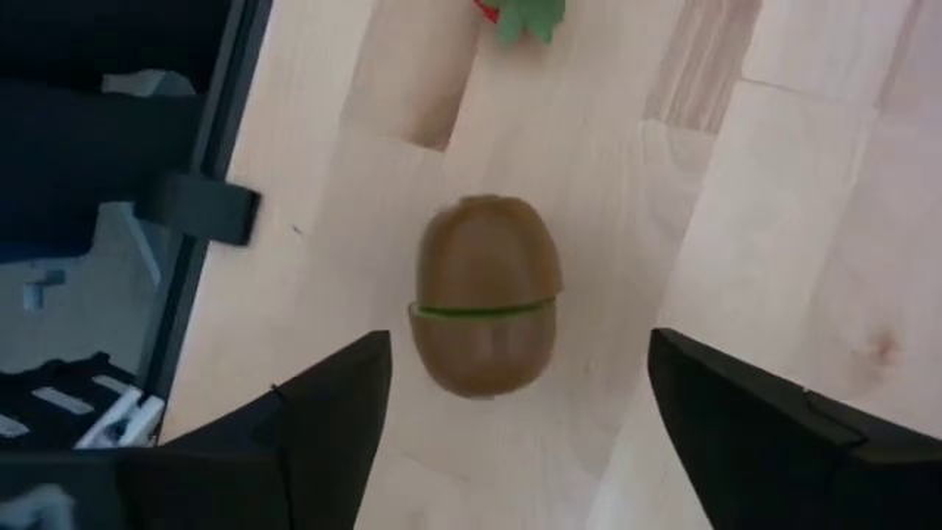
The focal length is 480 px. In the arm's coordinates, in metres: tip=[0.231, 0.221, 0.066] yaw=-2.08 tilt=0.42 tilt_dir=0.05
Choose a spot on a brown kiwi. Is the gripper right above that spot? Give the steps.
Brown kiwi: pixel (489, 281)
Where the gripper would land: (533, 330)
Offset right in the image ≈ -0.013 m
Offset up in the image ≈ 0.015 m
Image right, in the arm's axes = (cos(yaw), sin(yaw)) = (cos(-2.08), sin(-2.08)) = (-0.487, -0.873)
Image up, in the arm's axes = (-sin(yaw), cos(yaw)) = (0.873, -0.487)
Move = offset right × image right + offset up × image up = -0.013 × (-0.487, -0.873) + 0.015 × (0.873, -0.487) = (0.019, 0.004) m
Target = tip + move = (0.231, 0.221) + (0.019, 0.004) = (0.250, 0.225) m
Distance to move = √(0.019² + 0.004²) = 0.019 m
Lined up (within 0.02 m)? 0.019 < 0.02, so yes
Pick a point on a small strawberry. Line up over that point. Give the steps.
Small strawberry: pixel (511, 21)
Where the gripper would land: (533, 330)
Offset right in the image ≈ -0.010 m
Offset up in the image ≈ 0.101 m
Image right, in the arm's axes = (cos(yaw), sin(yaw)) = (cos(-2.08), sin(-2.08)) = (-0.487, -0.873)
Image up, in the arm's axes = (-sin(yaw), cos(yaw)) = (0.873, -0.487)
Move = offset right × image right + offset up × image up = -0.010 × (-0.487, -0.873) + 0.101 × (0.873, -0.487) = (0.093, -0.040) m
Target = tip + move = (0.231, 0.221) + (0.093, -0.040) = (0.324, 0.181) m
Distance to move = √(0.093² + (-0.040)²) = 0.101 m
Lined up before moving (within 0.02 m)? 0.101 ≥ 0.02, so no
